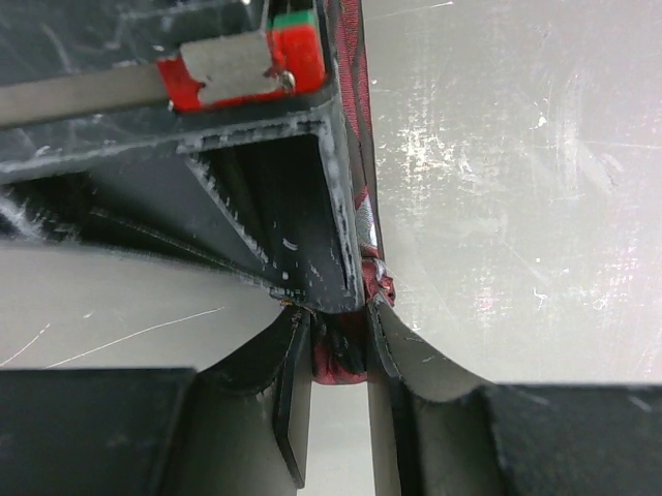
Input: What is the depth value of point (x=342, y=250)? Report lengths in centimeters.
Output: 10.0 cm
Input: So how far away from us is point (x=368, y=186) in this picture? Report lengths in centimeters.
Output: 13.7 cm
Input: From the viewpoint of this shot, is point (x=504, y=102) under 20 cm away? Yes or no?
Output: Yes
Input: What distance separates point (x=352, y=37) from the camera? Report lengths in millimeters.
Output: 124 mm
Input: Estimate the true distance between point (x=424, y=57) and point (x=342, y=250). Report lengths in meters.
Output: 0.080 m
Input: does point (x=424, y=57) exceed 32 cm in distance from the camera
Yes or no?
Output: No
